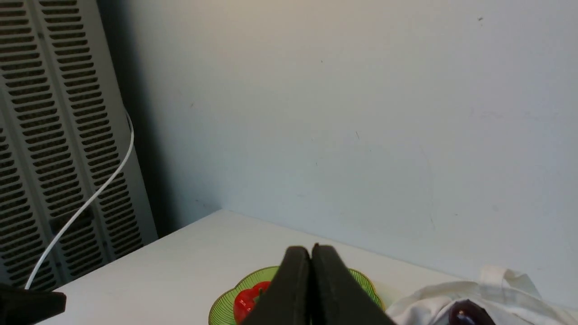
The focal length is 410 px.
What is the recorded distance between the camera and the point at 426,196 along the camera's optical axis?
667mm

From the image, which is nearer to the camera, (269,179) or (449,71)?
(449,71)

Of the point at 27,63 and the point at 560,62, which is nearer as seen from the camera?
the point at 560,62

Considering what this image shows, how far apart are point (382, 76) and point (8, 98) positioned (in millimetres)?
876

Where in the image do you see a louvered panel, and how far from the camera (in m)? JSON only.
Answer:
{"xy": [67, 136], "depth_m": 1.091}

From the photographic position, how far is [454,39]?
55.1 cm

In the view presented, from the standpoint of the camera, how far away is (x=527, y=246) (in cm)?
58.3

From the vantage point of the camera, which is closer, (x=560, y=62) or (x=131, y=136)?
(x=560, y=62)

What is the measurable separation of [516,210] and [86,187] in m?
1.064

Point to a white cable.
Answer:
(90,200)

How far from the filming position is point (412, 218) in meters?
0.701

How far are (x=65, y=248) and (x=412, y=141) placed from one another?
987mm

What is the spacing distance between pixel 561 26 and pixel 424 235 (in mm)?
369

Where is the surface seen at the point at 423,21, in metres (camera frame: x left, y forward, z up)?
(-0.175, 0.571, 0.206)

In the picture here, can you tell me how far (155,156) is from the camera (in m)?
1.301

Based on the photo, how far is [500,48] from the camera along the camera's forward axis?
51.7cm

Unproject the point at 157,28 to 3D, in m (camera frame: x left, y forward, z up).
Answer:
(0.353, 1.036, 0.357)

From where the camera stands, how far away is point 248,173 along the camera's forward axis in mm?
987

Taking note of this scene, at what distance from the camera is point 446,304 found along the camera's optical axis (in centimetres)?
45.4
